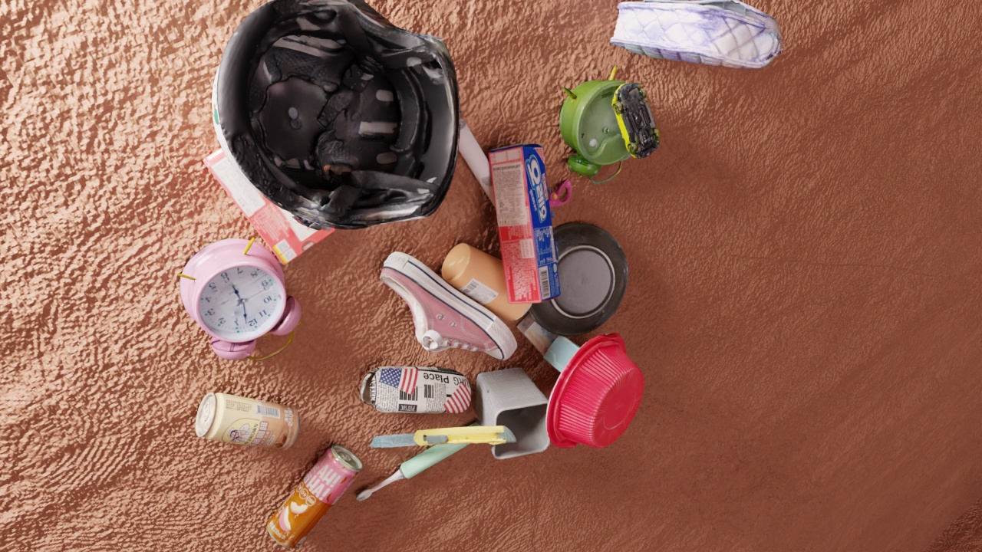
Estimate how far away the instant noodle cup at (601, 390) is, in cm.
105.1
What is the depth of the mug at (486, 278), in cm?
98.7
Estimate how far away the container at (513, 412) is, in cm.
107.5
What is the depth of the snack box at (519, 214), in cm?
93.5
